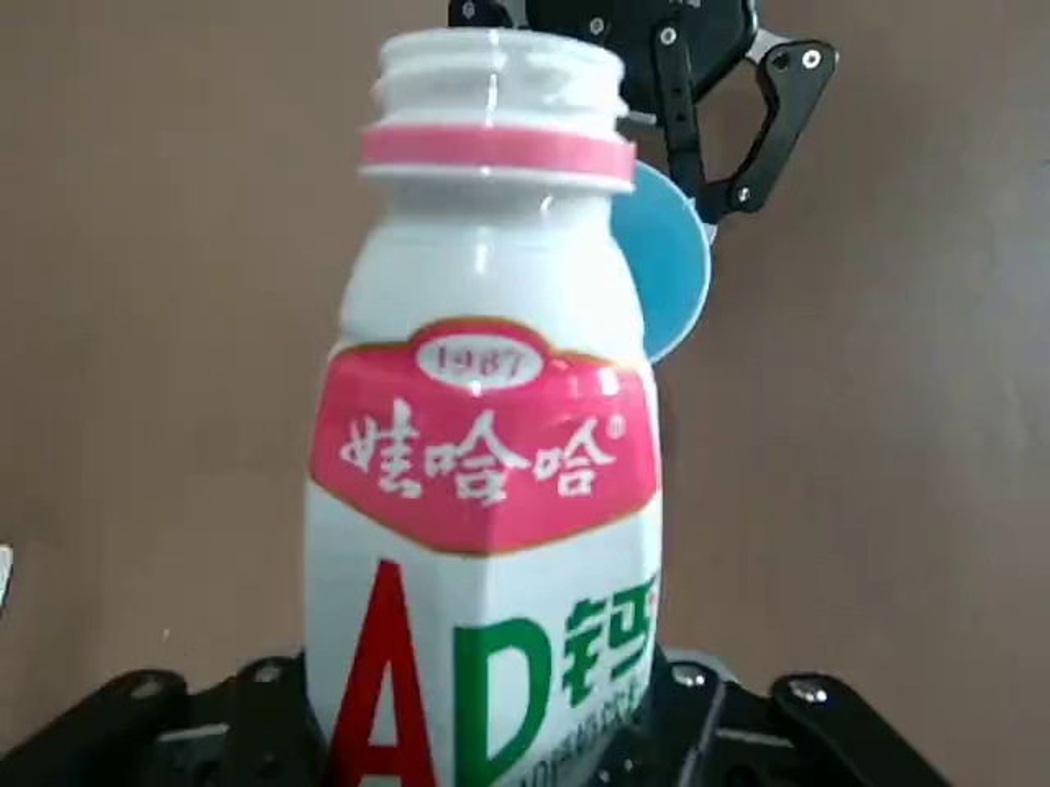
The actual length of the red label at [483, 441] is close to 1.8 in.
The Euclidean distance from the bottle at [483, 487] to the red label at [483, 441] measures 0.2 in.
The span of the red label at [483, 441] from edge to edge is 1.1 in.
